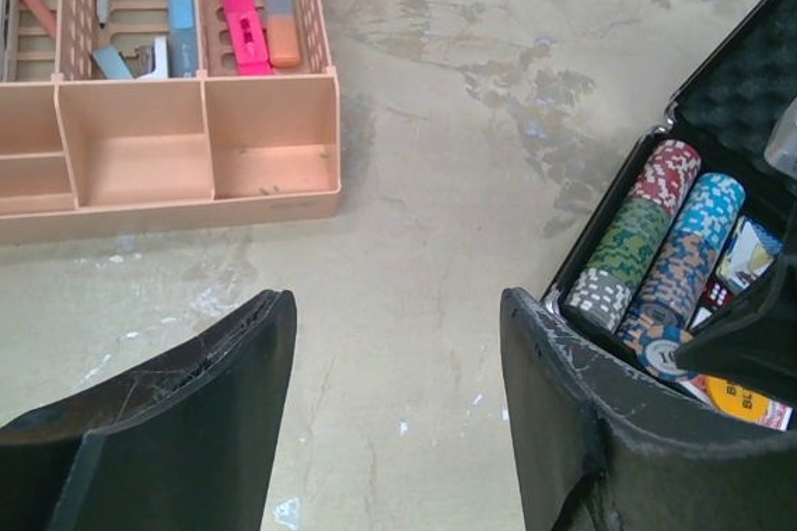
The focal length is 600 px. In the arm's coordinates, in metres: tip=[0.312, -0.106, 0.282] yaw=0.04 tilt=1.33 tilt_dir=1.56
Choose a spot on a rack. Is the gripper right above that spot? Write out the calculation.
Rack: at (53, 156)
Spot straight below the gripper: (322, 435)
Gap right in the picture: about -0.175 m
Gap up in the picture: about 0.143 m
Picture right, in the arm's axes = (cos(yaw), sin(yaw)) = (cos(0.04), sin(0.04)) = (0.999, 0.040)
Picture up, in the arm's axes = (-sin(yaw), cos(yaw)) = (-0.040, 0.999)
Move = gap right * picture right + gap up * picture up = -0.175 * (0.999, 0.040) + 0.143 * (-0.040, 0.999) = (-0.181, 0.136) m
Goal = tip + move = (0.312, -0.106) + (-0.181, 0.136) = (0.131, 0.030) m
Distance to move = sqrt((-0.181)^2 + 0.136^2) = 0.226 m
Lined up (within 0.02 m)? 0.226 >= 0.02, so no
